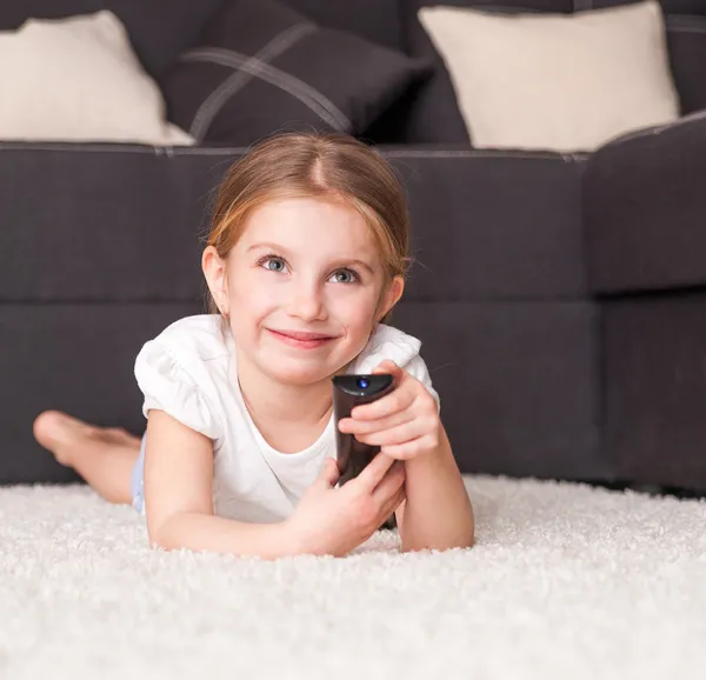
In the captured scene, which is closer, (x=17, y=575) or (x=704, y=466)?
(x=17, y=575)

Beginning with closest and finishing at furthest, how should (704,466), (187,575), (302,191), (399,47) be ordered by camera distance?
1. (187,575)
2. (302,191)
3. (704,466)
4. (399,47)

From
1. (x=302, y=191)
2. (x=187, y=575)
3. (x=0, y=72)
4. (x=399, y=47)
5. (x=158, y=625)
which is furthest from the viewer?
(x=399, y=47)

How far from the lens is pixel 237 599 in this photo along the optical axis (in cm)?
75

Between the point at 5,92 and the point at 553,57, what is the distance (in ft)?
3.33

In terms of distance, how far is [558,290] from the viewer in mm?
1603

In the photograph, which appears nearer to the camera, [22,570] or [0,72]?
[22,570]

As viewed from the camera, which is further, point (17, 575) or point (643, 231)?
point (643, 231)

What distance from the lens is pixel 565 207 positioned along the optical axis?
1603mm

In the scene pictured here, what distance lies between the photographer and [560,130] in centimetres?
198

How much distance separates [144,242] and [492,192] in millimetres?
523

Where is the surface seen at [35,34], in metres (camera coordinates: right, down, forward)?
(-0.58, -0.56, 1.93)

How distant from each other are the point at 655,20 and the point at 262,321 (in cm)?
146

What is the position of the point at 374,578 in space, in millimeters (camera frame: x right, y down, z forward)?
(17, 184, 818)

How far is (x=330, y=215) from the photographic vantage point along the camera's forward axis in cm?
107

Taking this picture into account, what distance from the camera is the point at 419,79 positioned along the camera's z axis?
2.07m

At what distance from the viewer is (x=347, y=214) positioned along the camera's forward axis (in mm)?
1078

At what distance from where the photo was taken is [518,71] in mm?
2033

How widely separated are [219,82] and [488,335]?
79cm

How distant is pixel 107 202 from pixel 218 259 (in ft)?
1.33

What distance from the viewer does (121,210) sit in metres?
1.53

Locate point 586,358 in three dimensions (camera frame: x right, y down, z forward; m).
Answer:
(0.35, 0.03, 1.60)

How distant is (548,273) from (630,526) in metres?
0.55
